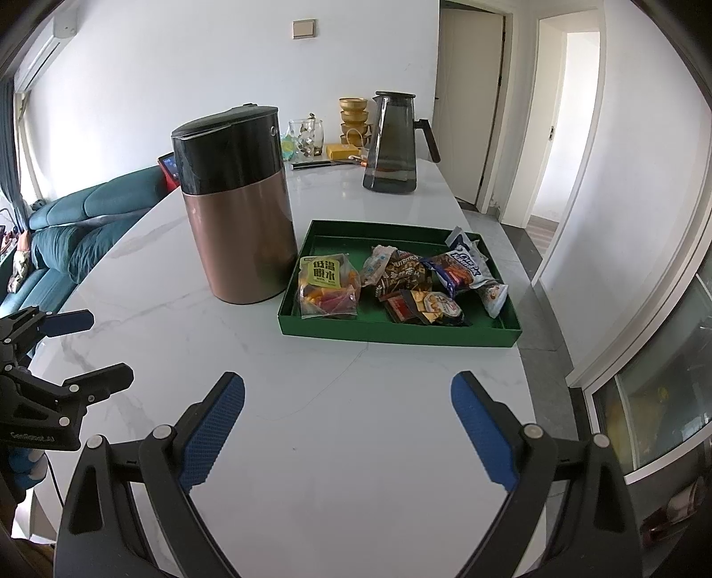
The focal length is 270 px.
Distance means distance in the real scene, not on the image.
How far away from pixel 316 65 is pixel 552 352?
1745 mm

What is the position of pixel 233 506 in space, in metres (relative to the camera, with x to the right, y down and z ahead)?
(-0.107, 0.192, 0.181)

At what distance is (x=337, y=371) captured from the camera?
0.291m

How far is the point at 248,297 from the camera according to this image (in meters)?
0.350

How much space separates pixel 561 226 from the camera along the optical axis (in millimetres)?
1211

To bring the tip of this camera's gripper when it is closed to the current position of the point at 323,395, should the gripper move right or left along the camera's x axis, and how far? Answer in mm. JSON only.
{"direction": "left", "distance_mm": 28}

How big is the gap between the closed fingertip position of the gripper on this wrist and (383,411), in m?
0.154

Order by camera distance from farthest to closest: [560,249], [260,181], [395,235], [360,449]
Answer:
[560,249]
[395,235]
[260,181]
[360,449]

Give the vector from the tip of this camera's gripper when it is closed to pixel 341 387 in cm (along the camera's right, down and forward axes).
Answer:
(-0.9, 5.7, 14.8)

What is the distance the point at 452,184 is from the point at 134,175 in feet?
8.268

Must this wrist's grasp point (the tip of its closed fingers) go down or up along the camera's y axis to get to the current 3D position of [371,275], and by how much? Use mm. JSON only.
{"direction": "up", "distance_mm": 66}

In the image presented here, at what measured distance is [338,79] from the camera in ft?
2.458

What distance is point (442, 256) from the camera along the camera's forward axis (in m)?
0.358

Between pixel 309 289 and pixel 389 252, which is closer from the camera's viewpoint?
pixel 309 289

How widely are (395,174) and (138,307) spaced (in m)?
0.592

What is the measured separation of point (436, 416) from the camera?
253 mm

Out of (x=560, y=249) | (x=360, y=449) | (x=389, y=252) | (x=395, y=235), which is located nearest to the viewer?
(x=360, y=449)

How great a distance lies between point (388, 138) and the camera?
20.95 inches

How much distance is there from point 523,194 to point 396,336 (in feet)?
7.734

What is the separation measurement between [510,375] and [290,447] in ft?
0.852

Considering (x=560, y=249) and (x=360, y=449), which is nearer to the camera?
(x=360, y=449)

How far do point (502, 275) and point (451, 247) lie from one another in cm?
146.4

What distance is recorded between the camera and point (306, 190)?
2.025ft

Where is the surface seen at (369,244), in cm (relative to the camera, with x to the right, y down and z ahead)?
(3.3, -9.1, 45.0)

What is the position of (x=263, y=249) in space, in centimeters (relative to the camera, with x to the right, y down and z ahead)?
(-10.4, -6.0, 31.7)

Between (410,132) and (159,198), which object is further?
(159,198)

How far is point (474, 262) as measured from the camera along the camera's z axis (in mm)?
348
